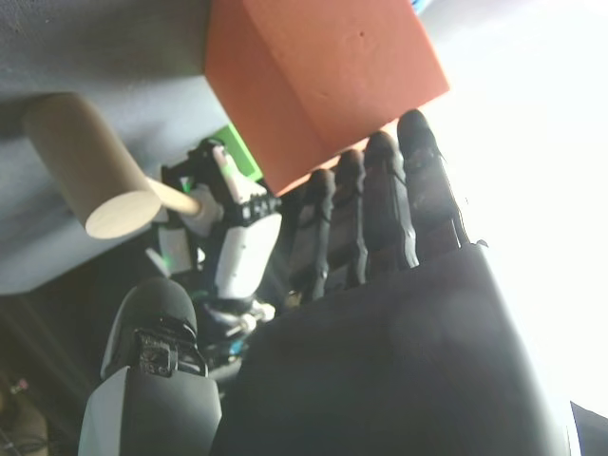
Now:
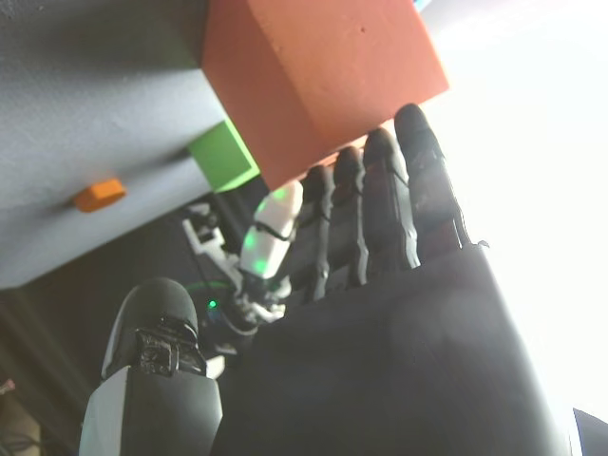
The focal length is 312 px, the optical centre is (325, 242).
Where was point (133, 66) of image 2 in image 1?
[137, 75]
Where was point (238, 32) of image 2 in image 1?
[239, 40]
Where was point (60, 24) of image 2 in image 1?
[66, 36]
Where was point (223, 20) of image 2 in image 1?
[224, 28]
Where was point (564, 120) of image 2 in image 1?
[568, 117]
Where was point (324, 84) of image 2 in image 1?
[324, 88]
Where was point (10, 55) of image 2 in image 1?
[18, 67]
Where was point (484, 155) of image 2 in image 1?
[487, 154]
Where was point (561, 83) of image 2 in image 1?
[565, 80]
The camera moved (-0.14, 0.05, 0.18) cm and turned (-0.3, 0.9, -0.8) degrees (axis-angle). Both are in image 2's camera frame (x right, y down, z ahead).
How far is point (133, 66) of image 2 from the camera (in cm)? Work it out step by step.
In image 1: (137, 75)
Lens distortion: small
With the camera's turn undone = (137, 75) rotated by (0.3, -0.9, 0.8) degrees = (132, 69)
Parallax in y = 69 - 66 = 3 px, too small to triangulate
Depth: about 18.0 cm
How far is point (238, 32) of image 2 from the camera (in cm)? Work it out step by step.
In image 1: (239, 40)
Lens distortion: small
With the camera's turn undone = (239, 40) rotated by (0.3, -0.9, 0.8) degrees = (236, 36)
Parallax in y = 36 - 32 = 4 px, too small to triangulate
Depth: about 15.8 cm
